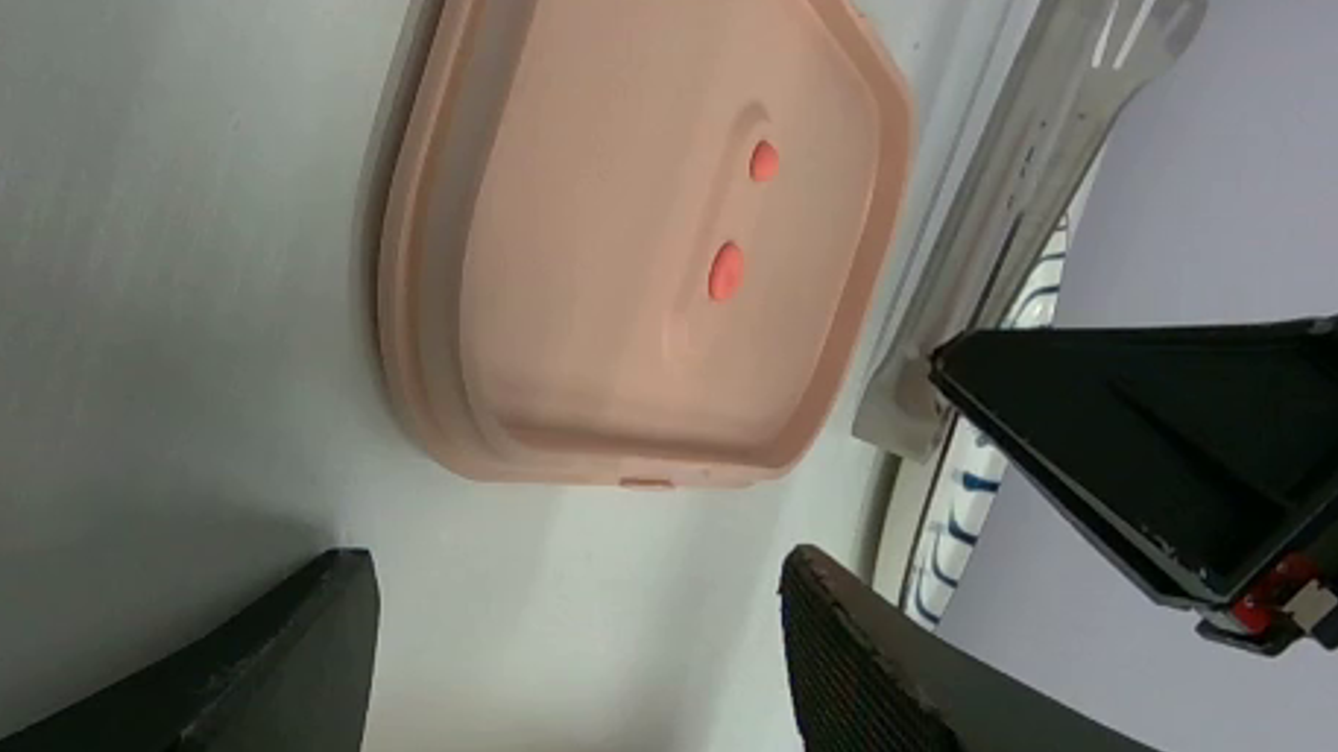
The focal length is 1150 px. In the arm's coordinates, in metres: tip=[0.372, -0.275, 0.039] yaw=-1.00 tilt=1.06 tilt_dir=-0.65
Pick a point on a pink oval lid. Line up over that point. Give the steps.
Pink oval lid: at (651, 24)
Where the gripper would land: (414, 517)
Gap right in the image ≈ 0.059 m
Gap up in the image ≈ 0.055 m
Image right, in the arm's axes = (cos(yaw), sin(yaw)) = (cos(-1.00), sin(-1.00)) = (0.540, -0.841)
Image up, in the arm's axes = (-sin(yaw), cos(yaw)) = (0.841, 0.540)
Move = gap right × image right + gap up × image up = 0.059 × (0.540, -0.841) + 0.055 × (0.841, 0.540) = (0.078, -0.020) m
Goal = tip + move = (0.372, -0.275) + (0.078, -0.020) = (0.450, -0.295) m
Length of the move = √(0.078² + (-0.020)²) = 0.081 m
Lined up to begin with (within 0.02 m)? 0.081 ≥ 0.02, so no
